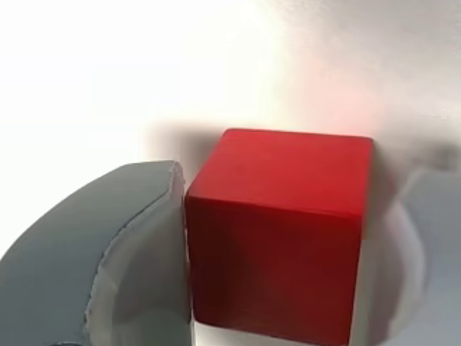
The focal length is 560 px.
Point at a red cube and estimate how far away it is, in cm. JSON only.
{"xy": [275, 202], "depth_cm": 11.9}
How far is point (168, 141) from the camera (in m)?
0.169
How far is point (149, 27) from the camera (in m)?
0.152
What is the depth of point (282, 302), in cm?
12.8
